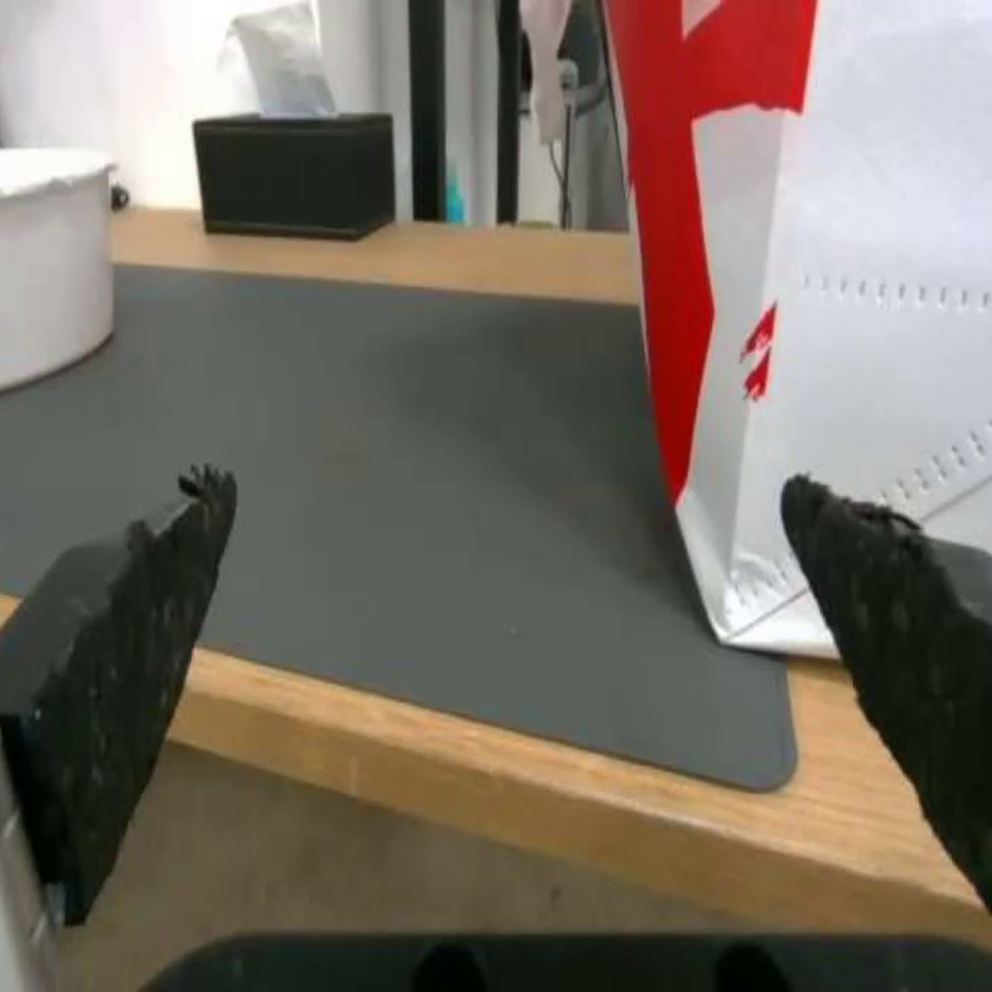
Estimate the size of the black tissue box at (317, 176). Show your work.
Physical size ≈ 22.7 cm
Edges: (201, 178), (393, 176)
Size in the image = √((393 − 201)² + (178 − 176)²) = 192 px
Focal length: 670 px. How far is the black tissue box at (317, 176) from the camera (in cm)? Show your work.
Depth = focal length × physical size ÷ size in the image = 670 × 22.7 ÷ 192 = 79.2 cm
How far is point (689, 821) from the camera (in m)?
0.191
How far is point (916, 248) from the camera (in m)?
0.185
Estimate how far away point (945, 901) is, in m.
0.172
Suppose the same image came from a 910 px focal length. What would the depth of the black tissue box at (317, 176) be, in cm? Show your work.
Depth = focal length × physical size ÷ size in the image = 910 × 22.7 ÷ 192 = 107.6 cm
